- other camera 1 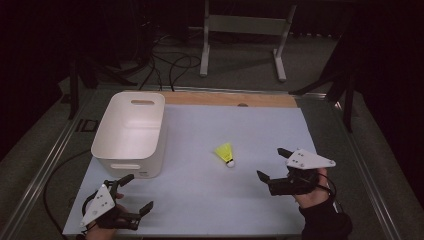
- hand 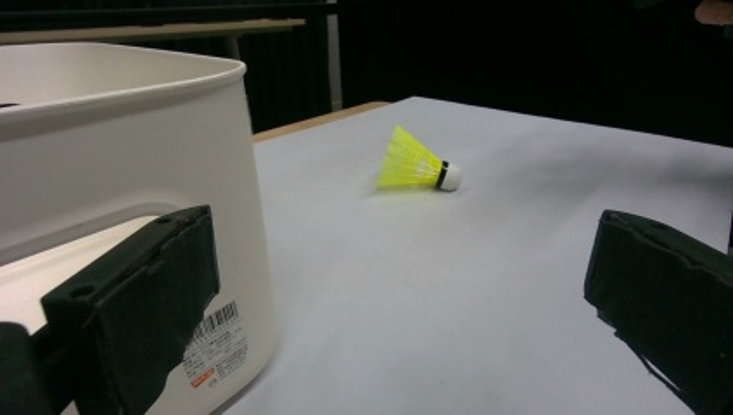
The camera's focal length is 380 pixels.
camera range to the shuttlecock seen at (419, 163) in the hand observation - 36.9 centimetres
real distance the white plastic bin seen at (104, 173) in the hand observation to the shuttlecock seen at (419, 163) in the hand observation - 29.2 centimetres
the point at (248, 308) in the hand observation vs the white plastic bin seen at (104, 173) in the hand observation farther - the point at (248, 308) in the hand observation
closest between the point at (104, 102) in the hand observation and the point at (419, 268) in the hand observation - the point at (104, 102) in the hand observation
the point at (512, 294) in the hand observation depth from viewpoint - 24.8 centimetres
